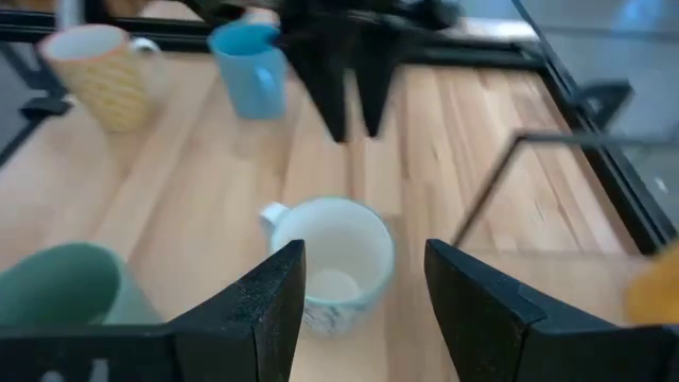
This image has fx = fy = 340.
Q1. Before grasping the handle at 140,44, what lateral and vertical alignment move is needed? (Unit: centimeters) Use signs: + is left and down.
A1. (25.3, -8.1)

Q2. To point the jaws dead-on at the light blue mug at 250,59, how much should they move horizontally and vertically in the end effector's frame? (Unit: centimeters) Use signs: + is left and down.
A2. (11.2, -6.1)

Q3. So is the patterned mug at 90,52 left of the fingers, or right of them?
A3. left

Q4. Which way, up or down in its own camera frame, should the end effector shift to point directly at the patterned mug at 90,52?
A4. up

Q5. How much more forward travel do the fingers need to be level with the light blue mug at 250,59? (Unit: centimeters)
A5. 32.4

Q6. Along the approach vector, what's the offset from the TCP to the patterned mug at 90,52? (Unit: centimeters)
A6. 32.0

Q7. How far forward is the handle at 140,44, measured from the fingertips along where the gripper points? (Unit: centimeters)
A7. 35.5

